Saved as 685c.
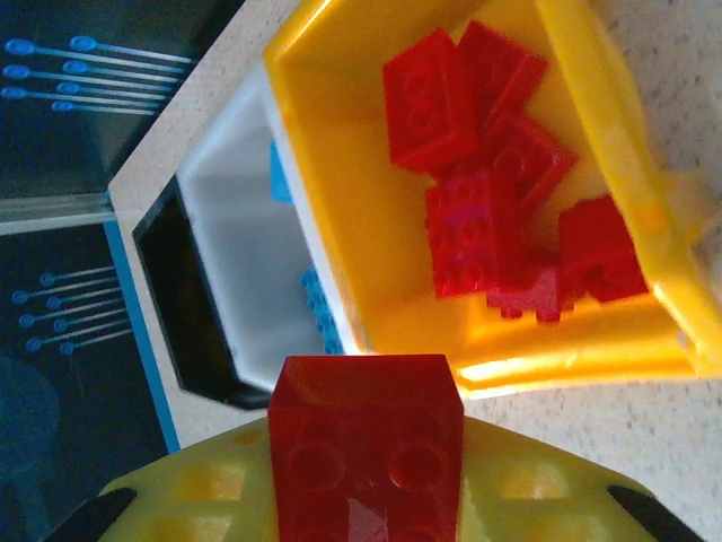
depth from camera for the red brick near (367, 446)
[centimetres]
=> Estimated at 7.0 cm.
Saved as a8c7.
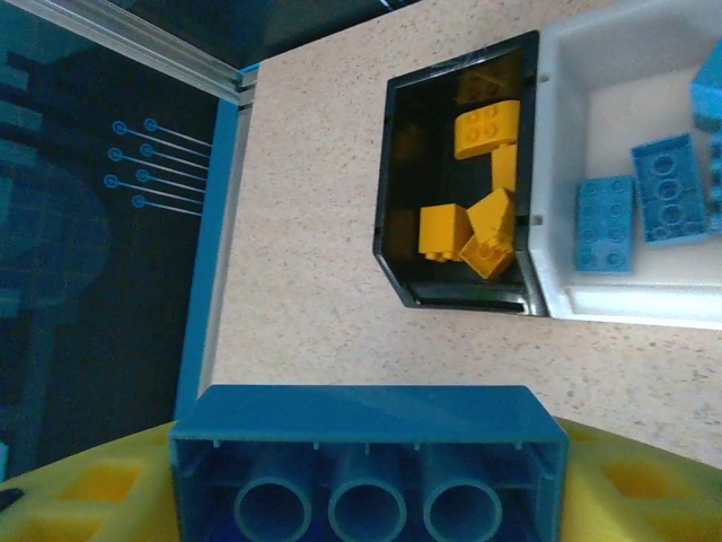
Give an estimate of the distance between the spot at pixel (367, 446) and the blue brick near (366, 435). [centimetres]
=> Estimated: 0.3 cm.
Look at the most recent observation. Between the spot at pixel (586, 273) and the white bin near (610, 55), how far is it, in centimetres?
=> roughly 14.0 cm
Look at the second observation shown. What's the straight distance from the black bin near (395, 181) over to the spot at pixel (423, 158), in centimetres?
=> Best guess: 4.4 cm.
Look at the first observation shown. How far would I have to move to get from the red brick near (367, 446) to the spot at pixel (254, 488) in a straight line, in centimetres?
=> Estimated: 1.8 cm.
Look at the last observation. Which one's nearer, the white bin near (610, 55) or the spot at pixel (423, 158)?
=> Should be the white bin near (610, 55).
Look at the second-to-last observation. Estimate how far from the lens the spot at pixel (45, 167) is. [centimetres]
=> 55.9 cm from the camera.
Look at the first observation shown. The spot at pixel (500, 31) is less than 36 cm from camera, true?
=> Yes
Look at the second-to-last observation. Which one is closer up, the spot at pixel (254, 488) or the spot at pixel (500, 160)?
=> The spot at pixel (254, 488) is nearer.
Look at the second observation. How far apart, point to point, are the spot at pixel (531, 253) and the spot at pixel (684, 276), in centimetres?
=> Roughly 10.2 cm.
